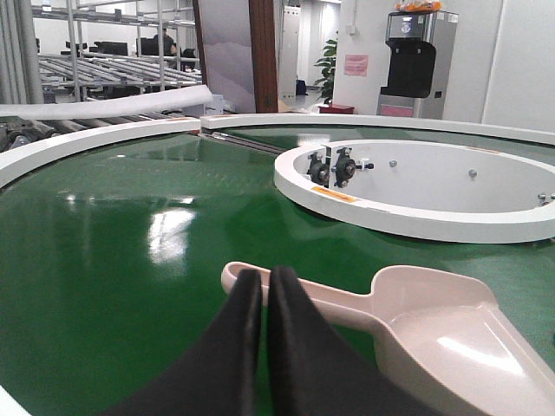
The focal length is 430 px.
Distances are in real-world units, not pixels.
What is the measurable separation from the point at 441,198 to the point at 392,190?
12.5 centimetres

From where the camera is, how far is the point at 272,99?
206.0cm

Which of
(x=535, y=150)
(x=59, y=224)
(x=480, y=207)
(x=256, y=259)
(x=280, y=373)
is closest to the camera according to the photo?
(x=280, y=373)

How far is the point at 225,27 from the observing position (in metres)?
2.052

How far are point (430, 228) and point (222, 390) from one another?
0.594 m

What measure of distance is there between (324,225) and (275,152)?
53.3cm

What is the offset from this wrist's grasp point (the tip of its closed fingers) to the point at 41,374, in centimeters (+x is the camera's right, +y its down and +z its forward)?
(-17.7, 11.7, 22.4)

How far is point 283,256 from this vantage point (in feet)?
1.823

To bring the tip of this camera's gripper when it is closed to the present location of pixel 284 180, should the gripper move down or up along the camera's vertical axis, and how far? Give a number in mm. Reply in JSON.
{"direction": "up", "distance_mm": 46}

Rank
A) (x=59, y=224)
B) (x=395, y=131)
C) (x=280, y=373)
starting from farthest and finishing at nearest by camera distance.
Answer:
(x=395, y=131), (x=59, y=224), (x=280, y=373)

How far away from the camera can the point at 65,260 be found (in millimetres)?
527

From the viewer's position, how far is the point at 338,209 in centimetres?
66.4

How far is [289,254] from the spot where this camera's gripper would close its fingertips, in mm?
449

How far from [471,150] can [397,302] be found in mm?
797

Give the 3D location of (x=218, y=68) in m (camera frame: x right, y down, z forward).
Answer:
(-0.229, -0.616, 2.191)

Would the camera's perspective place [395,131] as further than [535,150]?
Yes

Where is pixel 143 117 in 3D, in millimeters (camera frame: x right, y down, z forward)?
(-490, -295, 1755)

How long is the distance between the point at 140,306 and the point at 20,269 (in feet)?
0.557

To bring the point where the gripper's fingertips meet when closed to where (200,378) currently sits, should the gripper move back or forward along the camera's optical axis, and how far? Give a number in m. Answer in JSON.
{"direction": "back", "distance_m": 0.050}

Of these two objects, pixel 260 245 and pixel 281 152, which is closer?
pixel 260 245

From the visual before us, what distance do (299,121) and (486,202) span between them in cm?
76.1

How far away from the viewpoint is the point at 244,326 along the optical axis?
9.1 cm

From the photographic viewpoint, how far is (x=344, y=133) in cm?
151.8

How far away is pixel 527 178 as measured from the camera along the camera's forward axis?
952mm

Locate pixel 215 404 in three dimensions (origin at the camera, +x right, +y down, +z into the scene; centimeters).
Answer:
(-0.7, 3.1, 6.2)

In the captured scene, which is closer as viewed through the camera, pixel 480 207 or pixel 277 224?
pixel 277 224

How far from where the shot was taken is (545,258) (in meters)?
0.575
